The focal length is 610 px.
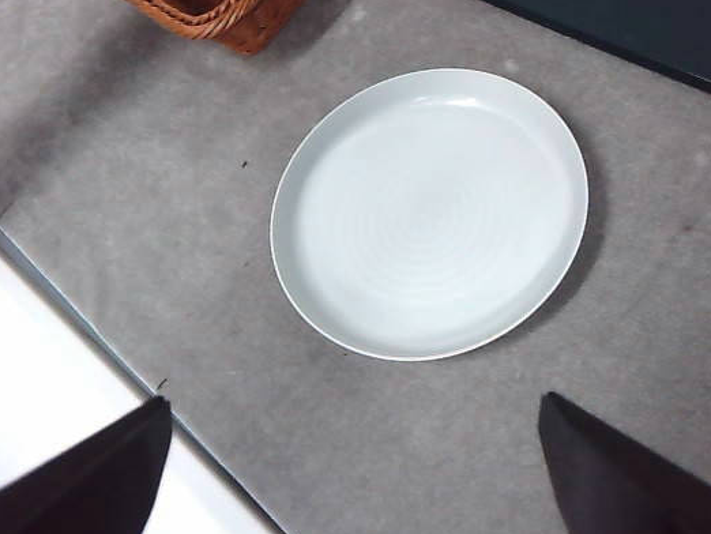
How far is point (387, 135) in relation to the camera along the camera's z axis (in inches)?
15.50

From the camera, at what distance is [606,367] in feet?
1.005

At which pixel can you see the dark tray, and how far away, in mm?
(644, 3), 368 mm

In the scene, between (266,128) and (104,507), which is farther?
(266,128)

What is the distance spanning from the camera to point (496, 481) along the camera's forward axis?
30.4 centimetres

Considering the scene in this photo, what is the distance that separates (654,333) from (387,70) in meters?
0.238

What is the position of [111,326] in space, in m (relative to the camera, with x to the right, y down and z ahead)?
(-0.165, 0.040, 0.416)

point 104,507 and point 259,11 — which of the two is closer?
point 104,507

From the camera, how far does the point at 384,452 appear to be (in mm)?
326

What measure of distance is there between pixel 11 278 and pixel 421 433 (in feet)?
1.083

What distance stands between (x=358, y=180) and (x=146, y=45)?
0.247 meters

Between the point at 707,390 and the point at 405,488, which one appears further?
the point at 405,488

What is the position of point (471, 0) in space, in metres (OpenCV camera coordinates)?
(0.079, -0.180, 0.416)

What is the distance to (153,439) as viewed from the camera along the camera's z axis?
112mm

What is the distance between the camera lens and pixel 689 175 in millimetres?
327

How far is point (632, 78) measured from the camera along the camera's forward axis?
358mm

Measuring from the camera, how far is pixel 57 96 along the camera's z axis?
521mm

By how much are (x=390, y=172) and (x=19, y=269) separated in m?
0.294

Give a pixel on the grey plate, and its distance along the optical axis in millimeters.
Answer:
[431, 213], 365 millimeters
